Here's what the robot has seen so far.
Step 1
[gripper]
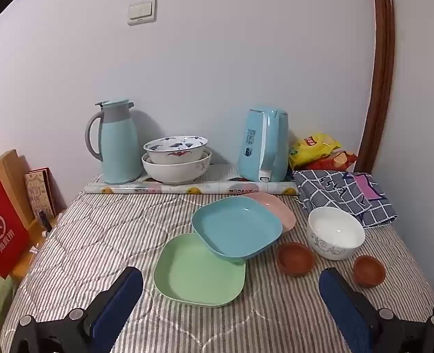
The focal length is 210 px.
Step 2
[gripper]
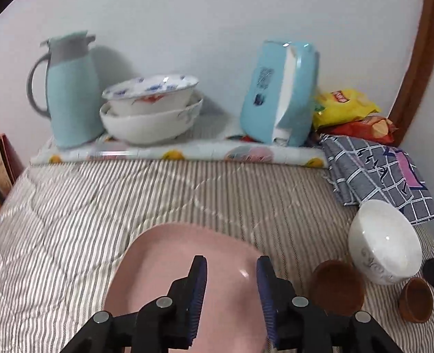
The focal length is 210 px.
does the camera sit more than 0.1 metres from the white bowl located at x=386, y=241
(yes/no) Yes.
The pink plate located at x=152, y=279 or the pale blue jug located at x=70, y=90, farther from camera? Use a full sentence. Between the pale blue jug located at x=70, y=90 and the pink plate located at x=152, y=279, the one that lies farther from the camera is the pale blue jug.
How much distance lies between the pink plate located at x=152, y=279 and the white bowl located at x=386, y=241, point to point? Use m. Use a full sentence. The vector from the pink plate located at x=152, y=279 to the white bowl located at x=386, y=241 has a length of 0.316 metres.
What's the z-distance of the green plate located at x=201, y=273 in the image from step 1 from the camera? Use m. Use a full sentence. The camera is separated from the green plate located at x=201, y=273 in the image from step 1 by 0.325 metres.
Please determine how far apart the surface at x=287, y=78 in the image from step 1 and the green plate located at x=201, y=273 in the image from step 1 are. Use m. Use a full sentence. The green plate located at x=201, y=273 in the image from step 1 lies at a distance from the surface at x=287, y=78 in the image from step 1 of about 0.610 metres.
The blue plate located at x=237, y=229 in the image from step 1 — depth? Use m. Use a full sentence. From the lens, the blue plate located at x=237, y=229 in the image from step 1 is about 0.379 metres away.
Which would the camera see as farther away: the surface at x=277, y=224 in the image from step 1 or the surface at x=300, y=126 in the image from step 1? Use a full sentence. Of the two, the surface at x=277, y=224 in the image from step 1 and the surface at x=300, y=126 in the image from step 1, the farther is the surface at x=300, y=126 in the image from step 1.
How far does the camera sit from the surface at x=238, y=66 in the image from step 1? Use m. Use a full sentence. The range from the camera to the surface at x=238, y=66 in the image from step 1 is 0.587 metres.
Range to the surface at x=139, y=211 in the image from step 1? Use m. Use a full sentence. Seen from the camera, the surface at x=139, y=211 in the image from step 1 lies at a depth of 0.482 metres.
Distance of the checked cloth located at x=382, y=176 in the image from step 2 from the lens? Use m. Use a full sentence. From where the picture was taken, the checked cloth located at x=382, y=176 in the image from step 2 is about 0.316 metres away.
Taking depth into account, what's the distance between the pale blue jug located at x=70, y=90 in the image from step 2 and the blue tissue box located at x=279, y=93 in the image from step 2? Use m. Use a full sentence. Taking depth into account, the pale blue jug located at x=70, y=90 in the image from step 2 and the blue tissue box located at x=279, y=93 in the image from step 2 are 0.384 metres apart.
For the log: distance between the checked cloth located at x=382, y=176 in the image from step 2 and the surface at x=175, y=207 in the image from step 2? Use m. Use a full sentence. The real-world distance between the checked cloth located at x=382, y=176 in the image from step 2 and the surface at x=175, y=207 in the image from step 2 is approximately 0.379 metres.
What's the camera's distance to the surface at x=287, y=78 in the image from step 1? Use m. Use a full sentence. The distance from the camera to the surface at x=287, y=78 in the image from step 1 comes out to 0.601 metres.
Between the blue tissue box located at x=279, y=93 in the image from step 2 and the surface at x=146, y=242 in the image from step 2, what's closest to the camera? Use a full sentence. Depth-wise, of the blue tissue box located at x=279, y=93 in the image from step 2 and the surface at x=146, y=242 in the image from step 2, the nearer is the surface at x=146, y=242 in the image from step 2.
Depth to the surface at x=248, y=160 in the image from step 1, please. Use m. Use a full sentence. The distance between the lens and the surface at x=248, y=160 in the image from step 1 is 0.573 metres.
